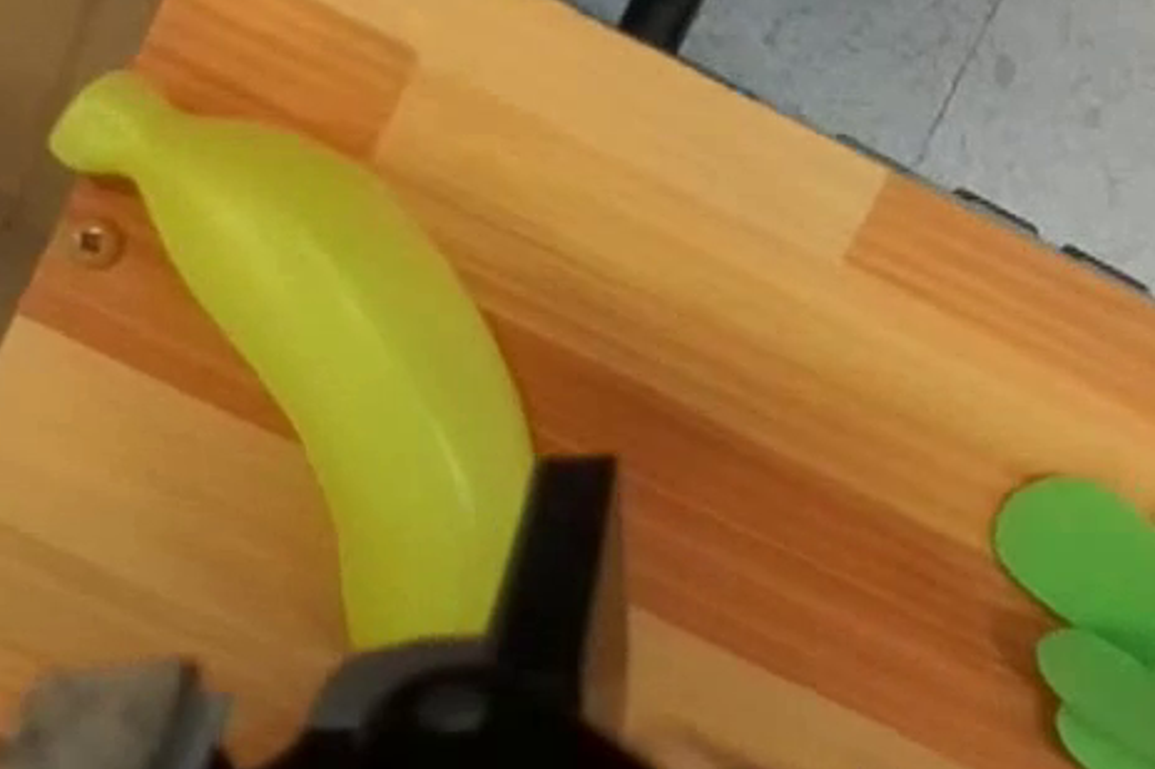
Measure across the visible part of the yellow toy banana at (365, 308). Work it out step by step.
True size ≈ 3.0 cm
Edges: (256, 375), (445, 259)
Size in pixels = √((445 − 256)² + (375 − 259)²) = 222 px
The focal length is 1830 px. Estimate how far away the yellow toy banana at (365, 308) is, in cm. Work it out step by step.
Depth = focal length × true size / size in pixels = 1830 × 3.0 / 222 = 24.7 cm
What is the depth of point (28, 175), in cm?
35.6
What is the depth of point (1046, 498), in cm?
27.4
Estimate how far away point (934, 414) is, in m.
0.274
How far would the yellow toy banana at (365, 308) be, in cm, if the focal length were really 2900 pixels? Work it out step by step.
Depth = focal length × true size / size in pixels = 2900 × 3.0 / 222 = 39.2 cm
